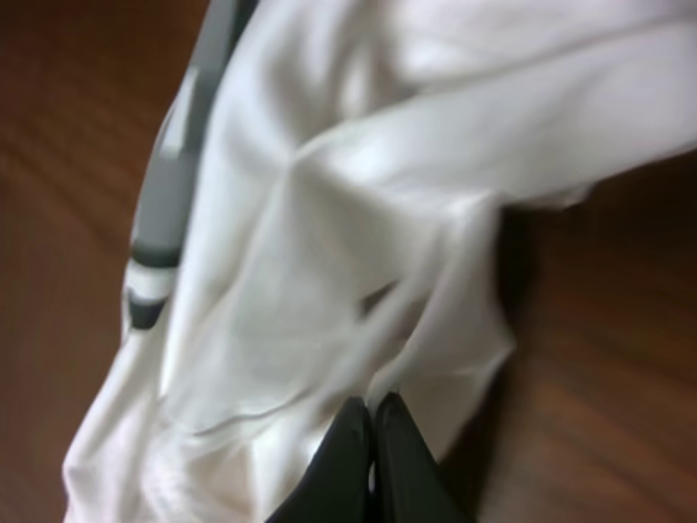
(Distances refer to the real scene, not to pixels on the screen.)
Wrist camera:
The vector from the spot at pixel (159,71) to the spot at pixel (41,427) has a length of 18.0 centimeters.
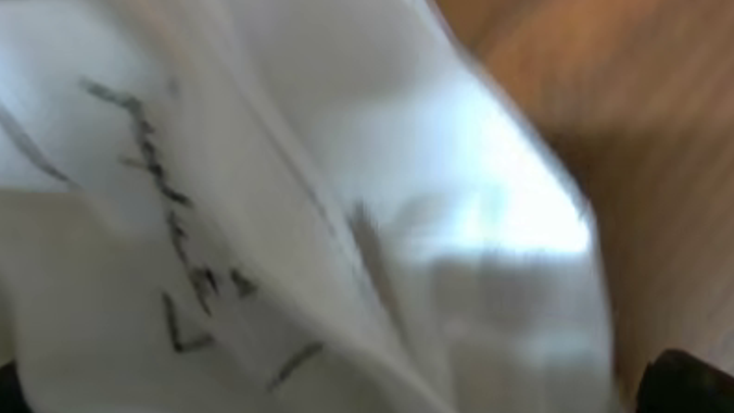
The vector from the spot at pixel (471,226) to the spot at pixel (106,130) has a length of 6.5 centimeters.
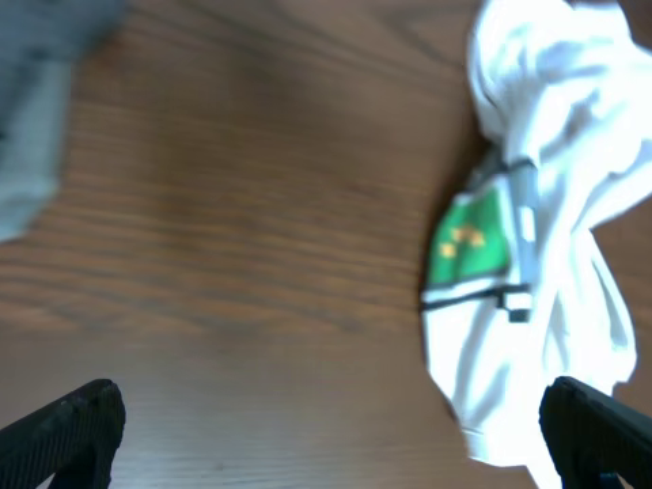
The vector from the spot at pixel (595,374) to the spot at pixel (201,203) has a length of 27.1 centimeters.
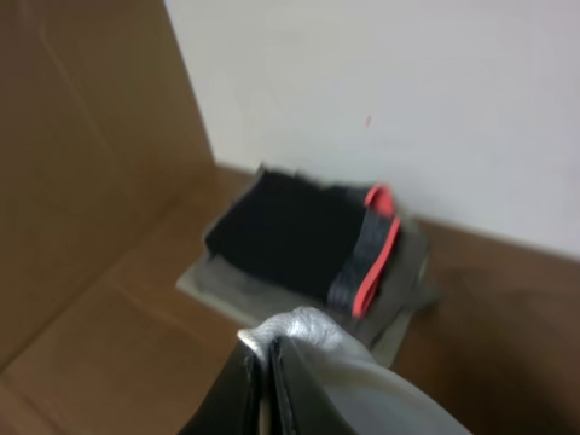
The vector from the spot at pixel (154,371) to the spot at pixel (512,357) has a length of 46.6 centimeters.
